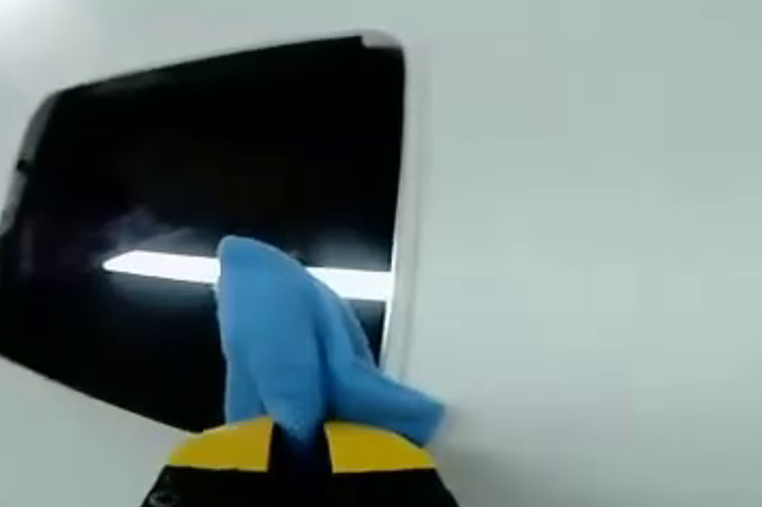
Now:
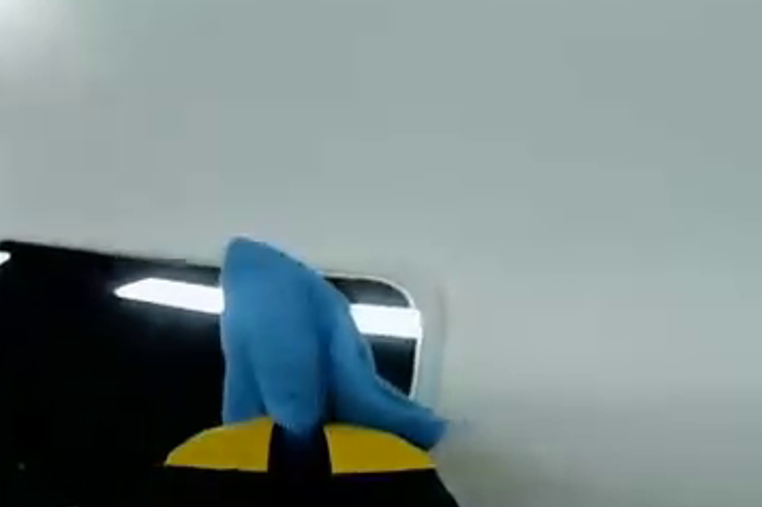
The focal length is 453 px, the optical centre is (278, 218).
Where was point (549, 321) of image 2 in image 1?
[508, 56]
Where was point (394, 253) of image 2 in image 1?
[379, 26]
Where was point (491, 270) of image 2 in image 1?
[455, 28]
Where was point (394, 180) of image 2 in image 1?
out of view
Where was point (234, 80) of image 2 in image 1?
out of view
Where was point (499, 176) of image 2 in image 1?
out of view
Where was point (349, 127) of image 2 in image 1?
out of view
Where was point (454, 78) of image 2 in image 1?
out of view
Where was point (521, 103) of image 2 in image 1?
out of view
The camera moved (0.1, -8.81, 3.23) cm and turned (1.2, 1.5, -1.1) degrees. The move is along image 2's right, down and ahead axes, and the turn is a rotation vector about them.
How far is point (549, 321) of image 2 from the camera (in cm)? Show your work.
In image 1: (508, 56)
Lens distortion: too large to triangulate
Depth ≈ 11.8 cm
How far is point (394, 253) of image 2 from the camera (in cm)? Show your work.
In image 1: (379, 26)
Lens distortion: too large to triangulate
Depth ≈ 14.6 cm
